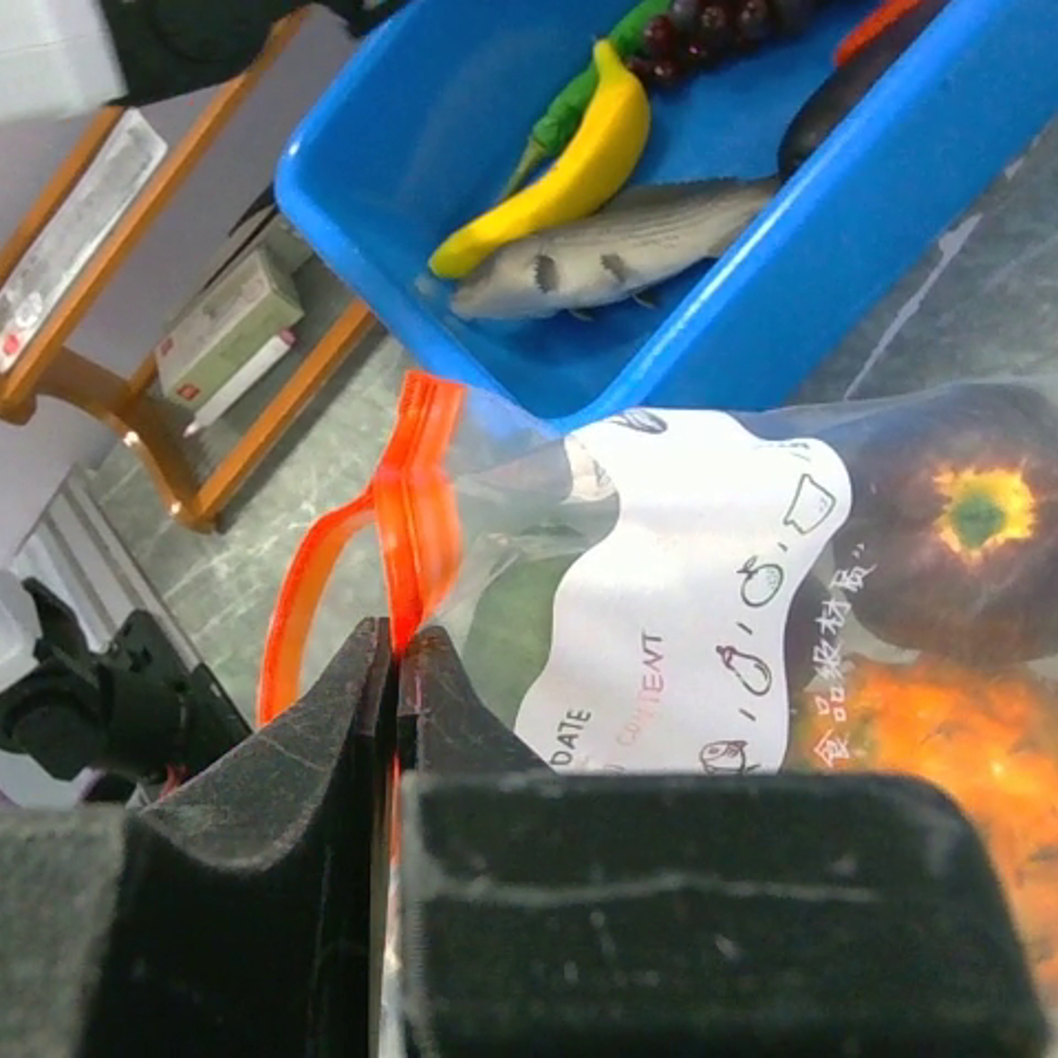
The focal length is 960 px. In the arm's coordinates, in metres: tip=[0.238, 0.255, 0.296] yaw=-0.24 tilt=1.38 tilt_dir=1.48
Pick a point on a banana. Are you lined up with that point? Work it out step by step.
Banana: at (596, 164)
Spot straight below the gripper: (876, 850)
Gap right in the image ≈ -0.066 m
Gap up in the image ≈ 0.355 m
Image right, in the arm's axes = (cos(yaw), sin(yaw)) = (cos(-0.24), sin(-0.24)) = (0.971, -0.238)
Image up, in the arm's axes = (-sin(yaw), cos(yaw)) = (0.238, 0.971)
Move = gap right * image right + gap up * image up = -0.066 * (0.971, -0.238) + 0.355 * (0.238, 0.971) = (0.020, 0.360) m
New position = tip + move = (0.238, 0.255) + (0.020, 0.360) = (0.258, 0.615) m
Length of the move = sqrt(0.020^2 + 0.360^2) = 0.361 m
Lined up (within 0.02 m)? 0.361 >= 0.02, so no
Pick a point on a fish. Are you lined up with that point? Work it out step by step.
Fish: at (589, 263)
Spot straight below the gripper: (876, 850)
Gap right in the image ≈ -0.072 m
Gap up in the image ≈ 0.283 m
Image right, in the arm's axes = (cos(yaw), sin(yaw)) = (cos(-0.24), sin(-0.24)) = (0.971, -0.238)
Image up, in the arm's axes = (-sin(yaw), cos(yaw)) = (0.238, 0.971)
Move = gap right * image right + gap up * image up = -0.072 * (0.971, -0.238) + 0.283 * (0.238, 0.971) = (-0.003, 0.292) m
New position = tip + move = (0.238, 0.255) + (-0.003, 0.292) = (0.235, 0.547) m
Length of the move = sqrt((-0.003)^2 + 0.292^2) = 0.292 m
Lined up (within 0.02 m)? 0.292 >= 0.02, so no
